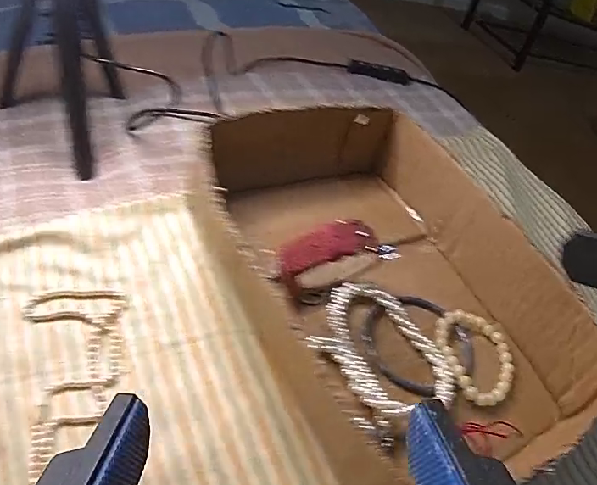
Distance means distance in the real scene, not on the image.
The distance from pixel (271, 260) to pixel (593, 274) is 20.1 centimeters.
distance from pixel (387, 437) to pixel (470, 270) is roughly 14.9 centimeters
Straight-line distance, pixel (285, 63) to pixel (532, 51): 177.9 centimeters.
From where the picture was taken, pixel (593, 274) is about 15.9 centimeters away.
The z-distance from the camera to pixel (271, 260) is 32.2 centimeters.
Pixel (454, 375) has a depth from the camera of 28.4 centimeters.
